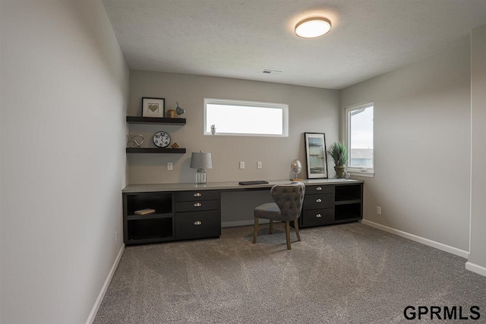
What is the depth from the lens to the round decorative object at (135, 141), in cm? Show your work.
Edge pixels: (127, 140), (144, 140)
Physical size parallel to the image plane ≈ 25.4 cm
Size in the image = 144 − 127 = 17 px
Focal length ≈ 250 px
Distance from the camera = focal length × physical size ÷ size in the image = 250 × 25.4 ÷ 17 = 373.5 cm
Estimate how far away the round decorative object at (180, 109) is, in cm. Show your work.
Edge pixels: (176, 101), (182, 115)
Physical size parallel to the image plane ≈ 22.6 cm
Size in the image = √((182 − 176)² + (115 − 101)²) = 15 px
Distance from the camera = focal length × physical size ÷ size in the image = 250 × 22.6 ÷ 15 = 376.7 cm
